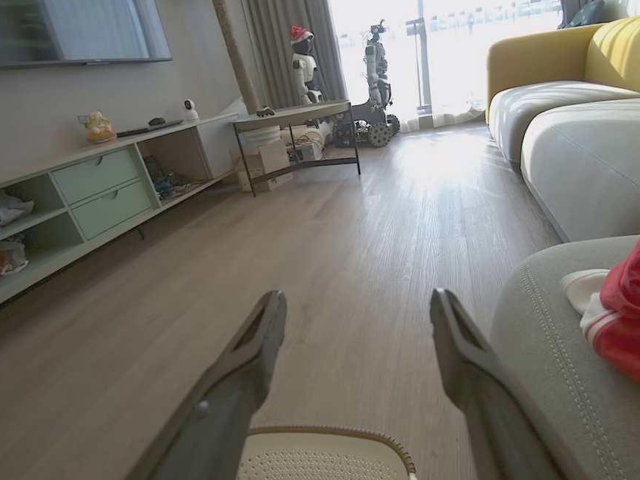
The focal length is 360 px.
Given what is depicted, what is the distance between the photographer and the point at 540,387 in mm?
321

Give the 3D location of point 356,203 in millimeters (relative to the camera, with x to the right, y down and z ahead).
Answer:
(193, -186, 1887)

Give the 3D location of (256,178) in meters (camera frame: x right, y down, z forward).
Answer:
(-0.404, -0.393, 2.376)

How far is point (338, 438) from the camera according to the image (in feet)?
1.572

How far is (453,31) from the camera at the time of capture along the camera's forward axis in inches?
135.19

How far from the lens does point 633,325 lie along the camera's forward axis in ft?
0.798

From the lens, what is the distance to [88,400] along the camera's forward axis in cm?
94.2

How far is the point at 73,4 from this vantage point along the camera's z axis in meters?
2.006

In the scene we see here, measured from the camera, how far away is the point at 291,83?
356.7cm

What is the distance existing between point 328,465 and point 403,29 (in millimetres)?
4028

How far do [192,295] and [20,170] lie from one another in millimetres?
866

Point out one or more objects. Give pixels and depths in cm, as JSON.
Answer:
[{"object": "seat", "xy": [591, 420], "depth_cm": 25.7}]

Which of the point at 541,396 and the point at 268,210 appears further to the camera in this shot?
the point at 268,210

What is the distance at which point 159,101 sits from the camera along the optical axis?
2.503m

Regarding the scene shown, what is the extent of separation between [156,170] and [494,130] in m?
2.116

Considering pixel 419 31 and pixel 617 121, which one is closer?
pixel 617 121

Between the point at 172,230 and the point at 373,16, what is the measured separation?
9.844 feet

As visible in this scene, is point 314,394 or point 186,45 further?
point 186,45
